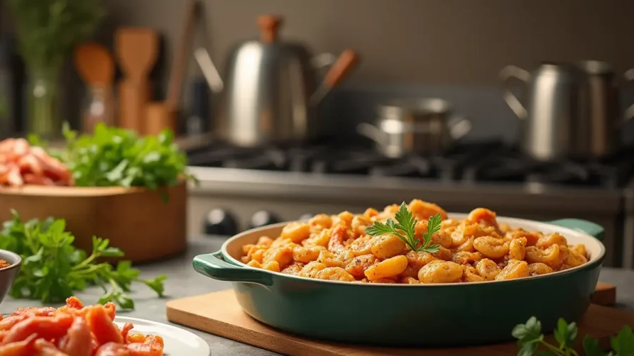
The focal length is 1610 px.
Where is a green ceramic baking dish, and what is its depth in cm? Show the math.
Position in the image: (411, 301)
Edges: (199, 271), (594, 289)
Span in the image = √((594 − 199)² + (289 − 271)²) = 395 px
Real span ≈ 32.8 cm
Depth = focal length × real span ÷ span in the image = 1610 × 32.8 ÷ 395 = 133.7 cm
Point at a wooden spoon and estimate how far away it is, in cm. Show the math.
Position in the image: (135, 73)
Edges: (133, 128), (138, 28)
Span in the image = √((138 − 133)² + (128 − 28)²) = 100 px
Real span ≈ 17.5 cm
Depth = focal length × real span ÷ span in the image = 1610 × 17.5 ÷ 100 = 281.8 cm
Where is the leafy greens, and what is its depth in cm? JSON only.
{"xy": [59, 262], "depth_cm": 151.8}
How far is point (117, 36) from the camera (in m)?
2.792
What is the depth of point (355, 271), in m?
1.354
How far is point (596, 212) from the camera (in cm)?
213.4
